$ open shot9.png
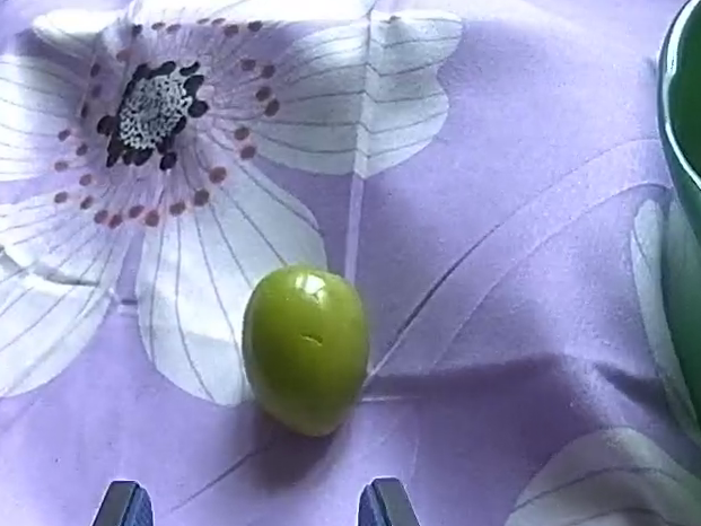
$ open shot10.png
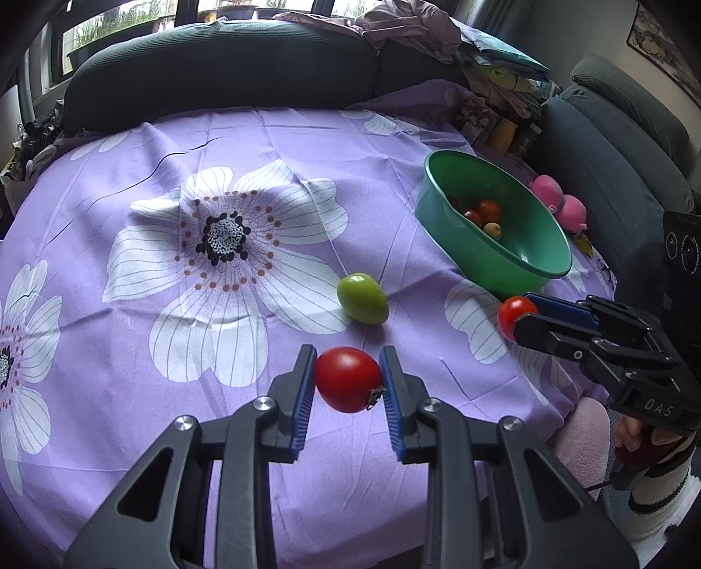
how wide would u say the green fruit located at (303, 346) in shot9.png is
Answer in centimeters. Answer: 3.2 cm
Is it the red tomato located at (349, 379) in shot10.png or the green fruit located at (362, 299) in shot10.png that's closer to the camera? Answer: the red tomato
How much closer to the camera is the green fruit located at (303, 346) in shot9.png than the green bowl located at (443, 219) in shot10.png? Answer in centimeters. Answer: 5.7 cm
